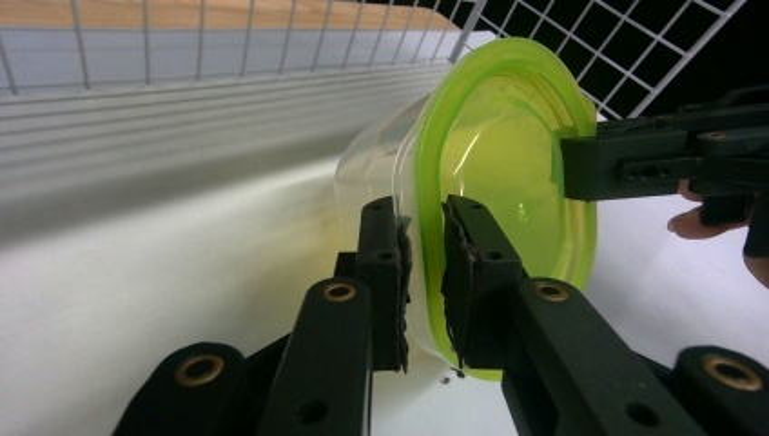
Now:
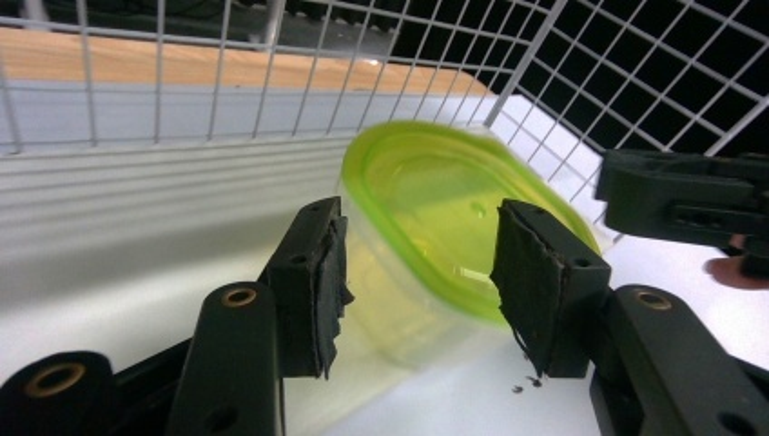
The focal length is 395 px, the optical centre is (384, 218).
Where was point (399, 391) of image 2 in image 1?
hidden
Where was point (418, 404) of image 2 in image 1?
hidden
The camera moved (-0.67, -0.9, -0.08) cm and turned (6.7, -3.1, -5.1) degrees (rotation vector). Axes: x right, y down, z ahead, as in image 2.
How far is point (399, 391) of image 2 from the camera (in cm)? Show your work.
In image 1: hidden, so can't triangulate
Estimated depth: about 16.8 cm
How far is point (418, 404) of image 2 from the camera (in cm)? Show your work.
In image 1: hidden, so can't triangulate
Estimated depth: about 16.8 cm
